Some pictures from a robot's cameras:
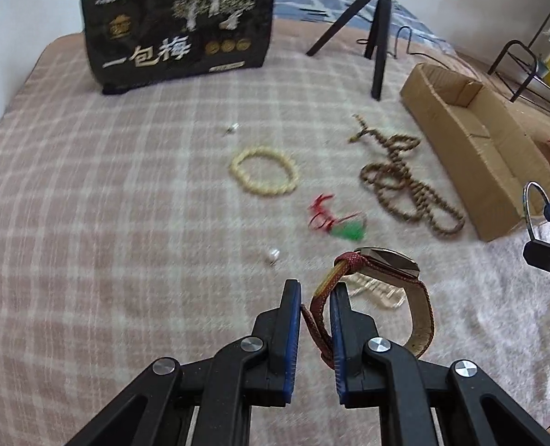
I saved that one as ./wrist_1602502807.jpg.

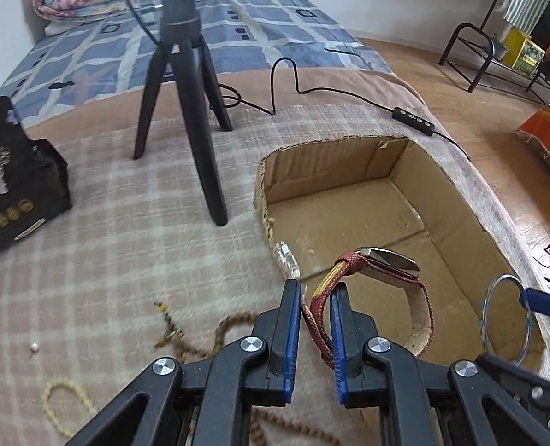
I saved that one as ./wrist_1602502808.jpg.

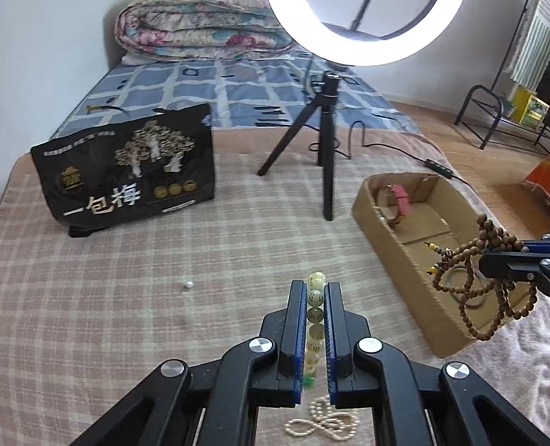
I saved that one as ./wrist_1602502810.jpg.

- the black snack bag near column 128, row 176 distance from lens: 31.7cm.
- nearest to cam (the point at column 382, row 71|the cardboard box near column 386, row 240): The cardboard box near column 386, row 240.
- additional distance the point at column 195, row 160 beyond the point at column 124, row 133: 6.6cm.
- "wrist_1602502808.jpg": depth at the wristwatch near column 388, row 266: 11.7cm.
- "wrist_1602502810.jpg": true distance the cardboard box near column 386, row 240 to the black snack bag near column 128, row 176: 32.7cm.
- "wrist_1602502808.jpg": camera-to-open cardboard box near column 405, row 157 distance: 26.9cm.
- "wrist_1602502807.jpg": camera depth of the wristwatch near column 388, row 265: 11.3cm.
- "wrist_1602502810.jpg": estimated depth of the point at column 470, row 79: 162.3cm.
